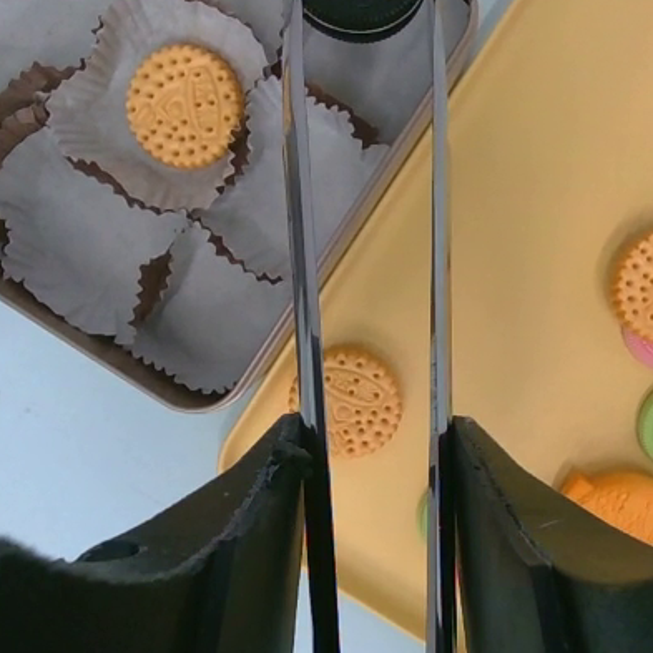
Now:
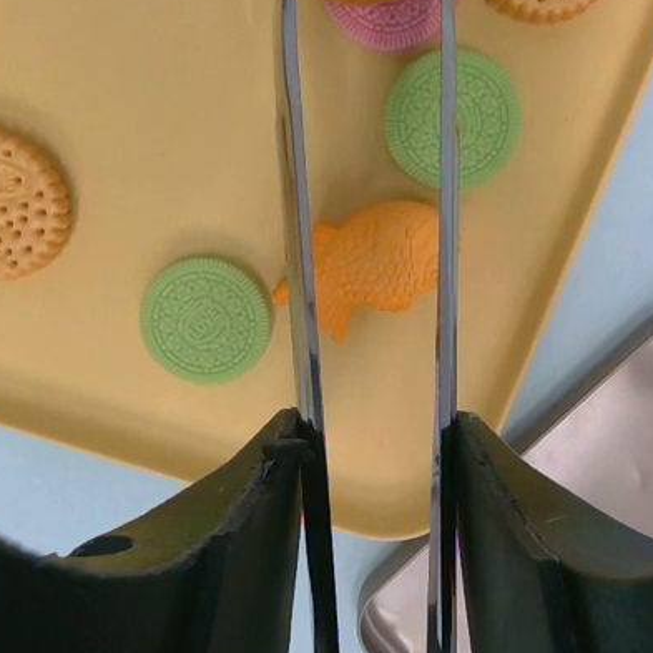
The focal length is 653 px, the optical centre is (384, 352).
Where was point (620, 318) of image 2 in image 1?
out of view
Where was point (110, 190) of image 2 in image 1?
[429, 411]
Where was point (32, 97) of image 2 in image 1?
[397, 335]
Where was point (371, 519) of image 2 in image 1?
out of view
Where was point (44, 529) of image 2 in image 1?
hidden
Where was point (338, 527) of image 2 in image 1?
out of view
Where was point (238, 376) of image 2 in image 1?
hidden
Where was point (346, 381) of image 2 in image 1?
hidden
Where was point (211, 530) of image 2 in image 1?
on the gripper
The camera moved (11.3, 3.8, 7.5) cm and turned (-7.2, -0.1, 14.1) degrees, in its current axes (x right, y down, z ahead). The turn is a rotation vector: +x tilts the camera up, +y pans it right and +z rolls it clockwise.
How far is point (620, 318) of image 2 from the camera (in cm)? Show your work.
Match in image 1: out of view, so can't triangulate
Estimated depth ≈ 23.4 cm
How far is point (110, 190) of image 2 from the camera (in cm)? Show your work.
Match in image 1: (429, 411)
Lens distortion: small
With the camera's turn undone = (429, 411) rotated by (7.2, 0.1, -14.1) degrees = (433, 317)
Shift in x = 433 - 110 = 323 px
Pixels from centre = 433 - 384 = 49 px
Depth = (focal length × move right - pixels from centre × move ahead) / shift = (653 × 11.3 - 49 × 7.5) / 323 = (7378.9 - 367.5) / 323 = 7011.4 / 323 = 21.7 cm
